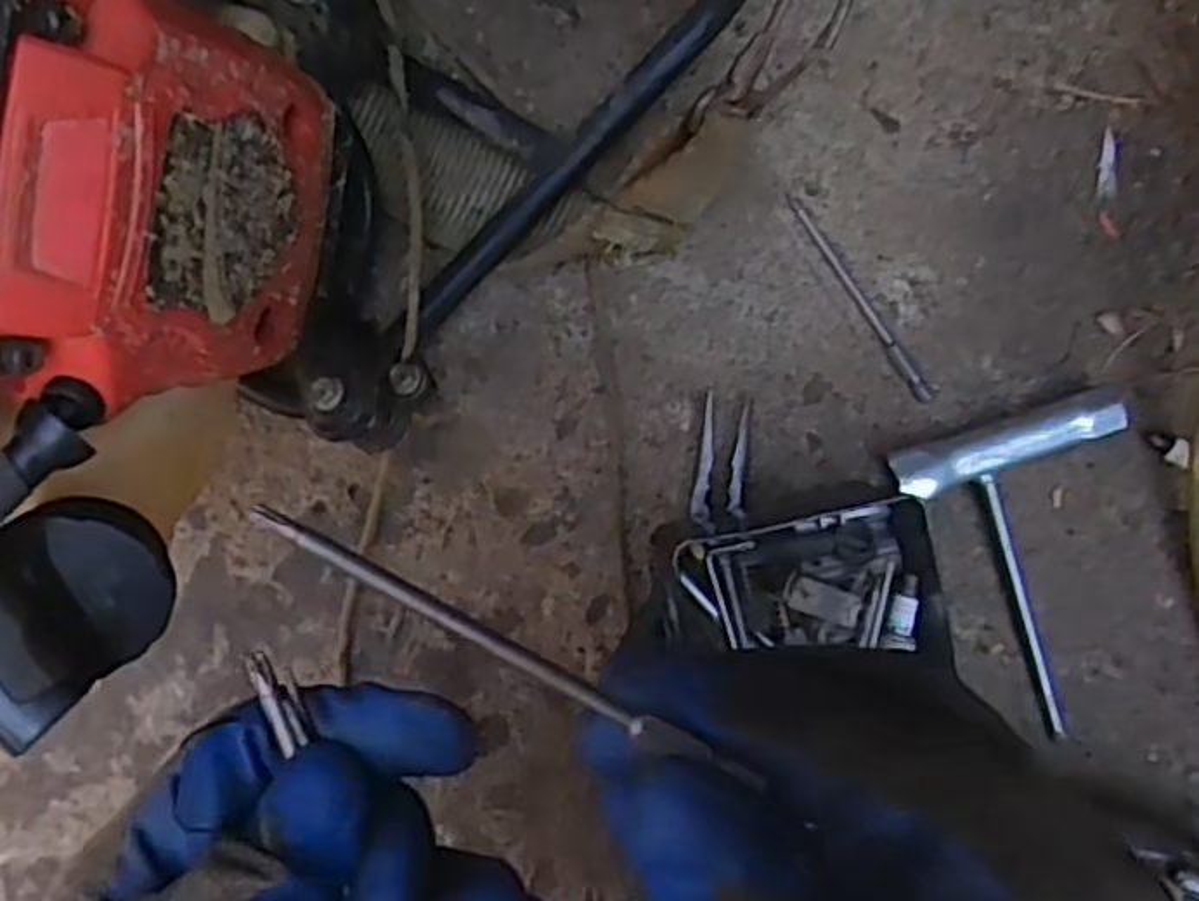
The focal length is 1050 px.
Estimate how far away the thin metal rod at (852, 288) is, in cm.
41.9
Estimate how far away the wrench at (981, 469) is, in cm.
41.5
